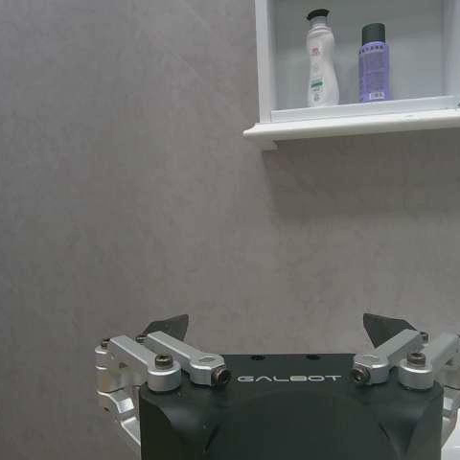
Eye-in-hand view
What depth does the camera see the white pump bottle at column 321, row 57 at? Use a full sentence.
The camera sees the white pump bottle at column 321, row 57 at a depth of 558mm.
How wide do my fingers need to spread to hold the purple bottle at column 372, row 64? Use a full sentence.
A grasp on the purple bottle at column 372, row 64 requires a jaw opening of about 43mm.
Give the depth of the purple bottle at column 372, row 64 relative to the camera. Use a full sentence.
The purple bottle at column 372, row 64 appears at a camera distance of 553mm.
What's the span of the purple bottle at column 372, row 64 along its longest direction? Use a full sentence.
In real life, the purple bottle at column 372, row 64 is about 116mm long.
Between the white pump bottle at column 321, row 57 and the purple bottle at column 372, row 64, what's the distance? Use a full sentence.
A straight line from the white pump bottle at column 321, row 57 to the purple bottle at column 372, row 64 would be 75mm long.
